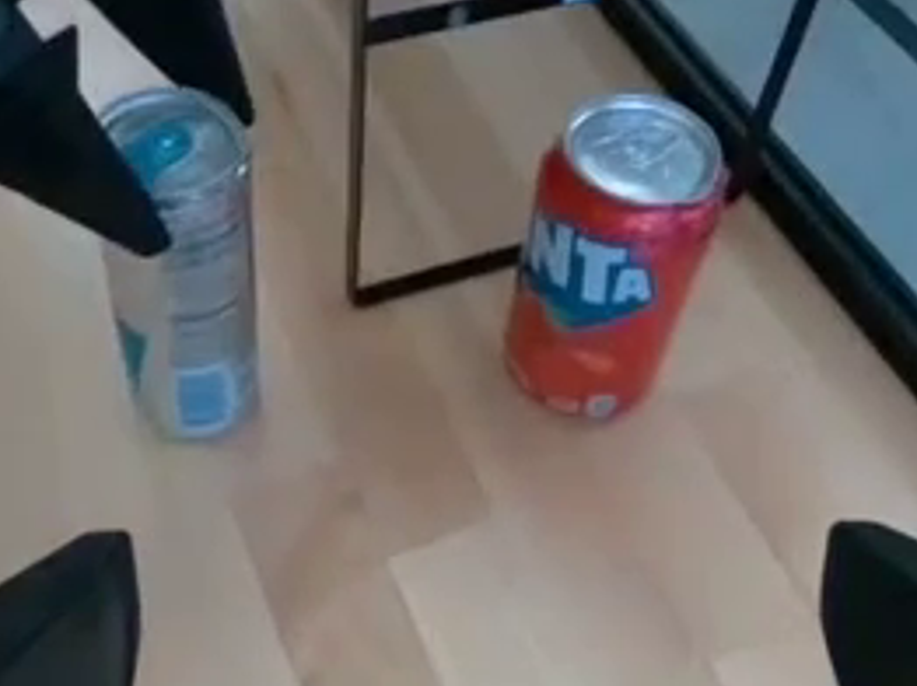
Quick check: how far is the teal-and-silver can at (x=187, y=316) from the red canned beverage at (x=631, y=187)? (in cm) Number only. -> 15.6
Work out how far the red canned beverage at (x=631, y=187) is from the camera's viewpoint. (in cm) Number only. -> 37.8
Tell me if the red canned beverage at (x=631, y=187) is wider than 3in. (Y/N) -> N
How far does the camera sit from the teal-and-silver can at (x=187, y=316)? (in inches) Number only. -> 15.5
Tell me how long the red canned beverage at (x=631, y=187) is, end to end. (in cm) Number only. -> 12.6
